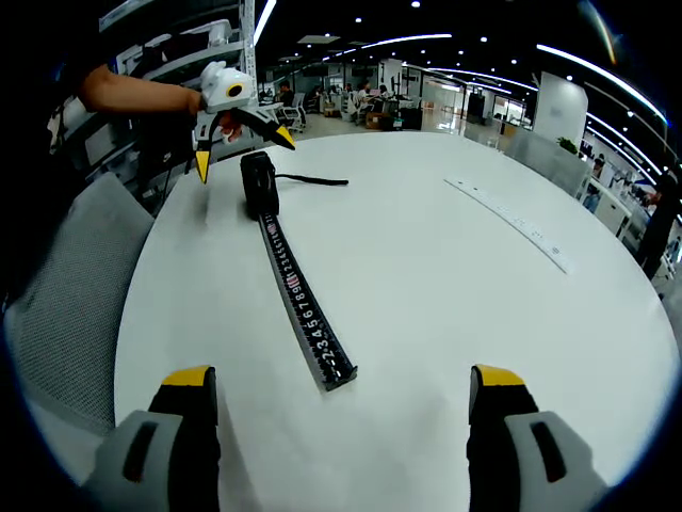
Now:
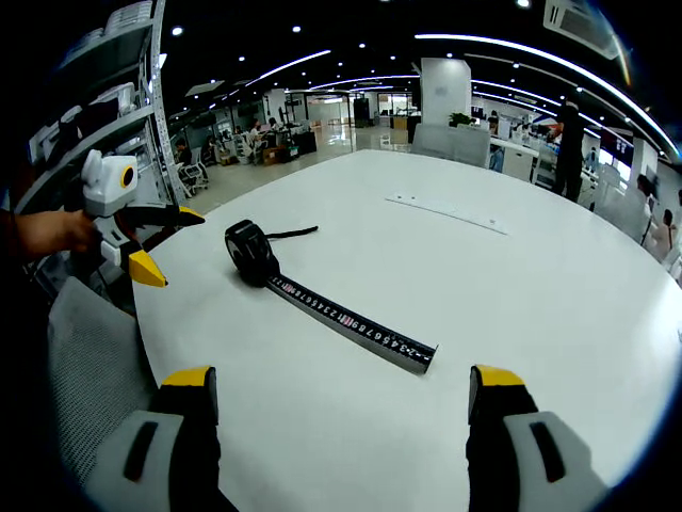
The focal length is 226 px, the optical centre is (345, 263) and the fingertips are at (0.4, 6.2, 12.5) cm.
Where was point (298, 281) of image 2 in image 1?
[285, 226]
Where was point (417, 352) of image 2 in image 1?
[333, 359]
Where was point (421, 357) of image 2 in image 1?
[333, 369]
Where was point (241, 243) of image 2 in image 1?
[249, 171]
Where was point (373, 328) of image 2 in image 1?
[310, 302]
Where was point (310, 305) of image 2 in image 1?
[275, 251]
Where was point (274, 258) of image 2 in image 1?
[275, 195]
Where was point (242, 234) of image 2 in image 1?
[252, 162]
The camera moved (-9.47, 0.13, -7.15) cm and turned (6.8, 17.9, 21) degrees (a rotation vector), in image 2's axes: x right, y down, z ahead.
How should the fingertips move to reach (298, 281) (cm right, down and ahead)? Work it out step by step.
In image 1: (285, 226)
Lens distortion: small
Without the rotation = (285, 226) rotated by (-6.8, -17.9, -21) degrees = (196, 291)
Parallax in x = 196 - 298 = -102 px
Pixels from centre = 196 - 345 = -149 px
Depth = (focal length · move right - pixels from centre · move ahead) / parallax = (226 · (-9.47) - (-149) · (-7.15)) / (-102) = (-2140.22 - 1065.35) / (-102) = -3205.57 / (-102) = 31.4 cm
Right of the camera = (x - centre x) · depth / focal length = (298 - 345) · 31.4 / 226 = -6.5 cm
Down from the camera = (y - centre y) · depth / focal length = (281 - 263) · 31.4 / 226 = 2.5 cm
Offset = (right, down, depth) - fingertips = (-6.5, 2.5, 31.4) - (0.4, 6.2, 12.5) = (-6.9, -3.7, 18.9) cm
If I closed now, would that point be between the fingertips? no
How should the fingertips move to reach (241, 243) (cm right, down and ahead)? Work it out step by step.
In image 1: (249, 171)
Lens distortion: too large to triangulate
Depth by eye ≈ 28.3 cm
Right of the camera ≈ -14.1 cm
Down from the camera ≈ -2.7 cm
Offset = (right, down, depth) - fingertips = (-14.1, -2.7, 28.3) - (0.4, 6.2, 12.5) = (-14.5, -8.9, 15.8) cm
If I closed now, would that point be between the fingertips? no
